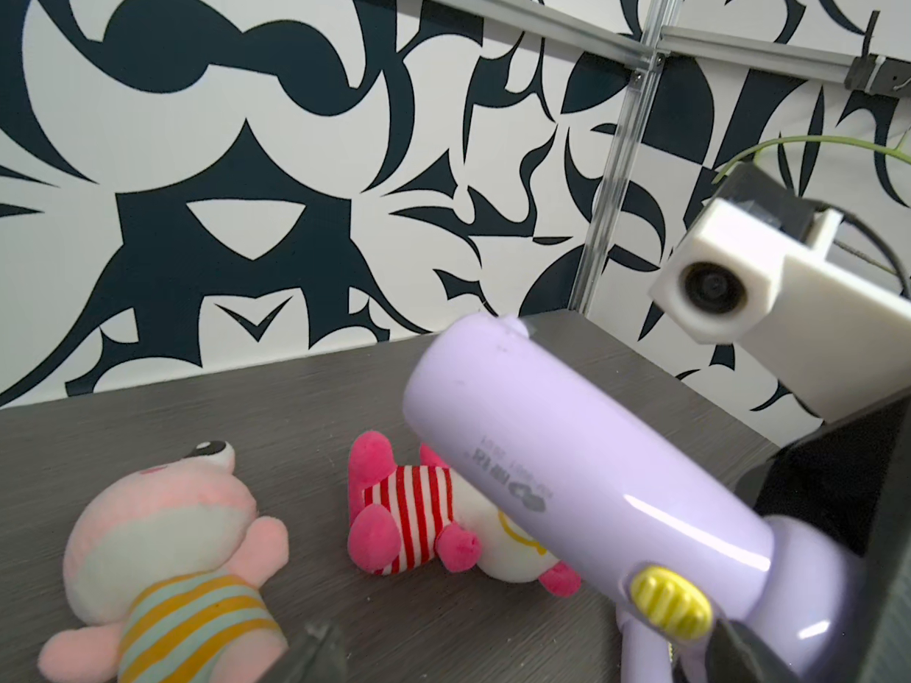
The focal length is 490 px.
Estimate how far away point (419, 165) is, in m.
0.649
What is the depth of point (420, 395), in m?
0.116
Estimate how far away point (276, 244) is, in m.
0.568
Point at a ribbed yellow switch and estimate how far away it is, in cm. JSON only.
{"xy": [673, 604], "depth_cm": 10.0}
